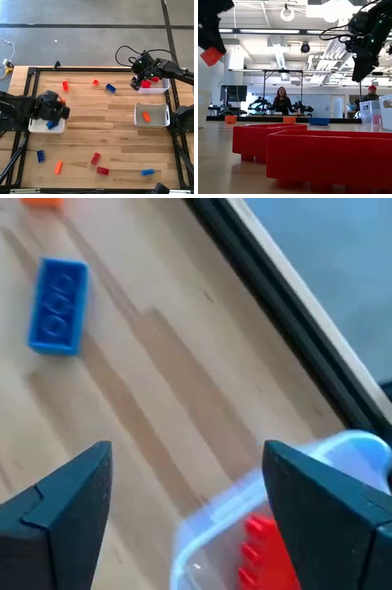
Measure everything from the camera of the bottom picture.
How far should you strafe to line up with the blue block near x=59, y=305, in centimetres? Left 8.1 centimetres
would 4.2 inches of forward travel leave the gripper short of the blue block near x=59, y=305 Yes
